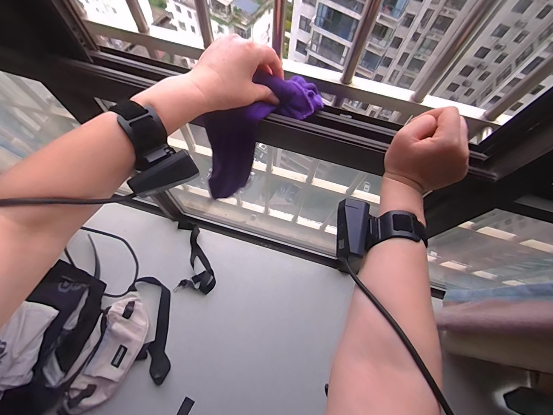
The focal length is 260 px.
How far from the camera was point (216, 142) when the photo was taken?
388 mm

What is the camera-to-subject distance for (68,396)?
72.8cm

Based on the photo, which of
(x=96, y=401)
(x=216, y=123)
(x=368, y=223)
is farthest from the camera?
(x=96, y=401)

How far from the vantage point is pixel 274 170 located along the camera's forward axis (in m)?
0.722

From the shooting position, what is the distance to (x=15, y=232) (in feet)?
0.675

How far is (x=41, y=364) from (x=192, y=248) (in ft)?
1.601

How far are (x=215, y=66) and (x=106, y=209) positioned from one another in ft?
2.900

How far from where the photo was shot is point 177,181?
28.6 centimetres

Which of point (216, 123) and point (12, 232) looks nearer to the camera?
point (12, 232)

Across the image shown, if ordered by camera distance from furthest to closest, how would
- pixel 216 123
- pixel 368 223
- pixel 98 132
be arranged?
pixel 216 123, pixel 368 223, pixel 98 132

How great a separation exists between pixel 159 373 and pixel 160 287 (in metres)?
0.254

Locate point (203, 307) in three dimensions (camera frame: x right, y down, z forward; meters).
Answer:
(-0.247, 0.340, 0.875)

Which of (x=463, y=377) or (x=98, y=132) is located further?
(x=463, y=377)

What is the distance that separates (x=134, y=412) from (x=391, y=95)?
104.0cm

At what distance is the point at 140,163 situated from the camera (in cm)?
26.5

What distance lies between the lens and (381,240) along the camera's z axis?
286mm

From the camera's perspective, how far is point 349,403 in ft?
0.659

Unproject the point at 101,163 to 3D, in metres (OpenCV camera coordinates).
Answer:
(-0.165, -0.042, 0.242)

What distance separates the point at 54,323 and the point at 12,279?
73.5 cm

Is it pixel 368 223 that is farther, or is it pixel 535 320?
pixel 535 320

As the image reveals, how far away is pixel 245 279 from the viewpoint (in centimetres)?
89.9

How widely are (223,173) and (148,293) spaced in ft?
2.124

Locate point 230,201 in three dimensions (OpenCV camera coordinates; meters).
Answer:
(-0.181, -0.024, 1.020)
